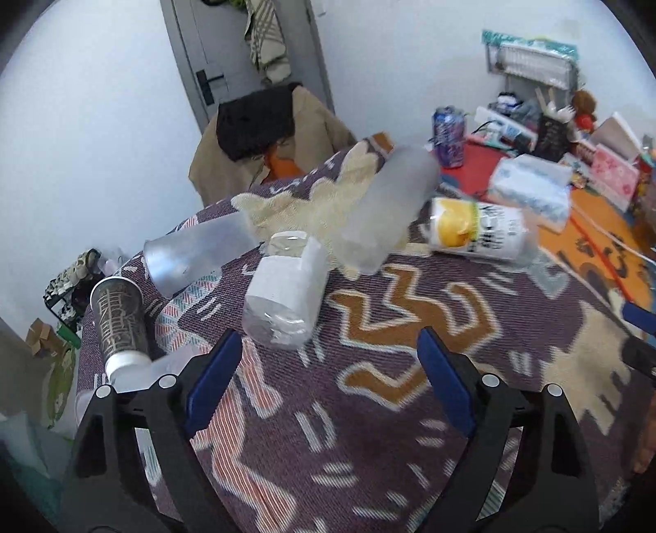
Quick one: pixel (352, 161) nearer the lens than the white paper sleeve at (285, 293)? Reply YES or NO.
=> NO.
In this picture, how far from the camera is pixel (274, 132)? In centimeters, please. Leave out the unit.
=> 74.0
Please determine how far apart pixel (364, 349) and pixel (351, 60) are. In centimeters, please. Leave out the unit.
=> 150.9
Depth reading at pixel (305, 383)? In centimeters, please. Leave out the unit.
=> 20.4
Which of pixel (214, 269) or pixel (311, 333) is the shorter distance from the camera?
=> pixel (311, 333)
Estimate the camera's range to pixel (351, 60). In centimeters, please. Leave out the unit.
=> 109.3
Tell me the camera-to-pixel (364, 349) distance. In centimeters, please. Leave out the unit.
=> 21.8
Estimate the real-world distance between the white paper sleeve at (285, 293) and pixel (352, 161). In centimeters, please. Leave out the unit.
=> 29.6
